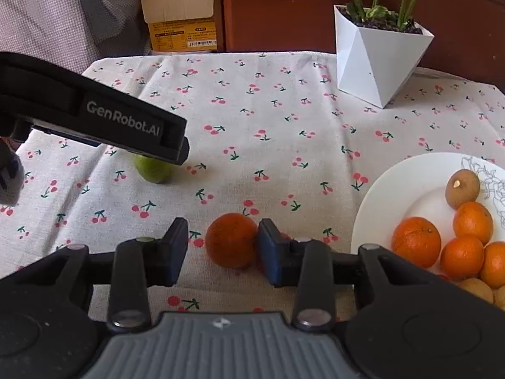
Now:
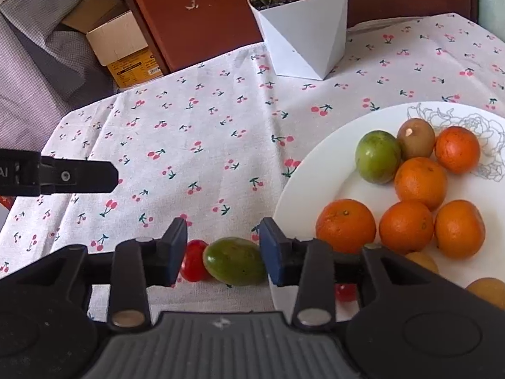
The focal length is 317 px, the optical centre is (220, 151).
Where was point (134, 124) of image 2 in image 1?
[186, 91]
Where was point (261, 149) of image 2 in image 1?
[330, 155]
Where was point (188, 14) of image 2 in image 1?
[268, 2]
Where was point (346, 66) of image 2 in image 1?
[402, 102]
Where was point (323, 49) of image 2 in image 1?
[394, 81]
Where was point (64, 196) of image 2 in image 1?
[99, 147]
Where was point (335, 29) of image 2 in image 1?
[411, 67]
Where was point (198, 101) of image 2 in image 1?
[260, 89]
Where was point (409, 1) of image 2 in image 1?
[462, 62]
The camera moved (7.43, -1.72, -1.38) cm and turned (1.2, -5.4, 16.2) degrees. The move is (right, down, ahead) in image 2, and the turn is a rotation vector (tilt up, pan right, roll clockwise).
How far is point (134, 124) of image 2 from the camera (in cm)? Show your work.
Same point in image 1: (186, 91)
Lens distortion: small
Corrected for the turn = (186, 91) rotated by (-1.2, 5.4, -16.2) degrees = (201, 106)
Shift in x = 201 - 134 = 67 px
Pixels from centre = 201 - 220 = -19 px
Depth = (focal length · move right - pixels from centre · move ahead) / shift = (317 · 7.43 - (-19) · (-1.38)) / 67 = (2355.31 - 26.22) / 67 = 2329.09 / 67 = 34.8 cm
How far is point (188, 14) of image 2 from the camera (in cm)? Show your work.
Same point in image 1: (268, 2)
Lens distortion: too large to triangulate
Depth by eye ≈ 34.0 cm
